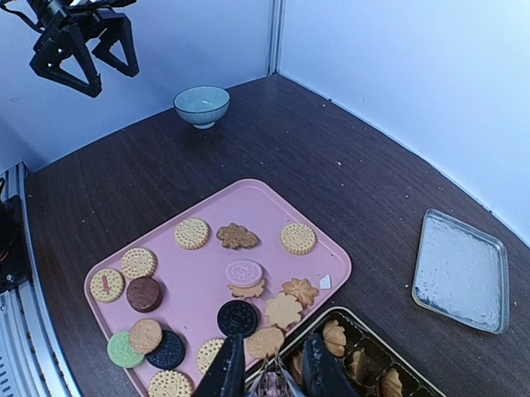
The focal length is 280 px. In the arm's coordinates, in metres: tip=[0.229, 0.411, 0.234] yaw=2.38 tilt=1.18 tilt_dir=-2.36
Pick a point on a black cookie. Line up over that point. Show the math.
Black cookie: pixel (236, 316)
Going straight down, the gripper lands at: (261, 391)
Error right in the image ≈ -0.029 m
Error up in the image ≈ 0.084 m
Image right, in the arm's axes = (cos(yaw), sin(yaw)) = (cos(2.38), sin(2.38)) = (-0.724, 0.690)
Image up, in the arm's axes = (-sin(yaw), cos(yaw)) = (-0.690, -0.724)
Move = error right × image right + error up × image up = -0.029 × (-0.724, 0.690) + 0.084 × (-0.690, -0.724) = (-0.037, -0.081) m
New position = tip + move = (0.229, 0.411) + (-0.037, -0.081) = (0.192, 0.330) m
Length of the move = √((-0.037)² + (-0.081)²) = 0.089 m
Lined up before the move (within 0.02 m)? 0.089 ≥ 0.02, so no
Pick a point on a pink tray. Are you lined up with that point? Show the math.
Pink tray: pixel (190, 276)
Going straight down, the gripper lands at: (261, 391)
Error right in the image ≈ -0.090 m
Error up in the image ≈ 0.135 m
Image right, in the arm's axes = (cos(yaw), sin(yaw)) = (cos(2.38), sin(2.38)) = (-0.724, 0.690)
Image up, in the arm's axes = (-sin(yaw), cos(yaw)) = (-0.690, -0.724)
Move = error right × image right + error up × image up = -0.090 × (-0.724, 0.690) + 0.135 × (-0.690, -0.724) = (-0.028, -0.160) m
New position = tip + move = (0.229, 0.411) + (-0.028, -0.160) = (0.201, 0.251) m
Length of the move = √((-0.028)² + (-0.160)²) = 0.162 m
Lined up (within 0.02 m)? 0.162 ≥ 0.02, so no
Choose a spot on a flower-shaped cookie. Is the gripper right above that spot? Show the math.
Flower-shaped cookie: pixel (301, 289)
Going straight down, the gripper lands at: (261, 391)
Error right in the image ≈ 0.046 m
Error up in the image ≈ 0.120 m
Image right, in the arm's axes = (cos(yaw), sin(yaw)) = (cos(2.38), sin(2.38)) = (-0.724, 0.690)
Image up, in the arm's axes = (-sin(yaw), cos(yaw)) = (-0.690, -0.724)
Move = error right × image right + error up × image up = 0.046 × (-0.724, 0.690) + 0.120 × (-0.690, -0.724) = (-0.116, -0.055) m
New position = tip + move = (0.229, 0.411) + (-0.116, -0.055) = (0.113, 0.356) m
Length of the move = √((-0.116)² + (-0.055)²) = 0.128 m
Lined up (within 0.02 m)? 0.128 ≥ 0.02, so no
